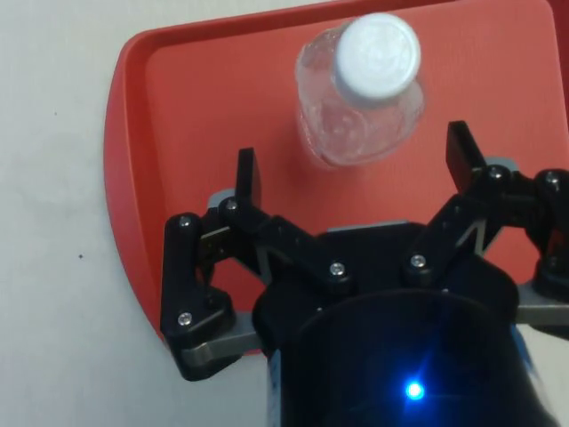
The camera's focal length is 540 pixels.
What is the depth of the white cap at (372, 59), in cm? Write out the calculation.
True size ≈ 3.1 cm
Edges: (334, 59), (420, 59)
Size in the image = 420 − 334 = 86 px
Depth = focal length × true size ÷ size in the image = 540 × 3.1 ÷ 86 = 19.5 cm
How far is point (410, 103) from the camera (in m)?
0.23
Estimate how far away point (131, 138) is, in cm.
41.7
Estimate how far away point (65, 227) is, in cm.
44.3
